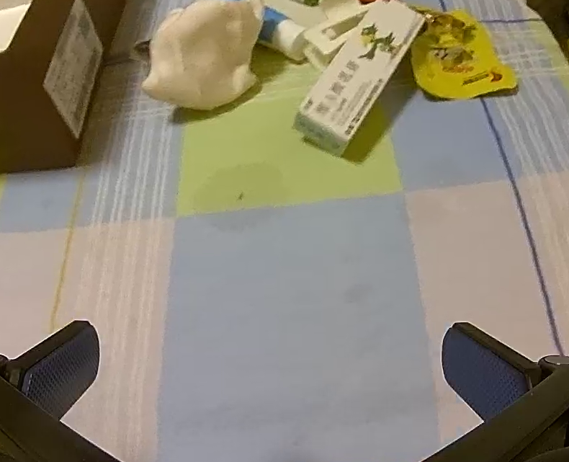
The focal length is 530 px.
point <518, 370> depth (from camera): 0.095 m
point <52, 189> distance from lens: 0.372 m
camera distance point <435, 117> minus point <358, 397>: 0.097 m
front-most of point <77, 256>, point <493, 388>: point <493, 388>
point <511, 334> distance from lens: 0.278 m
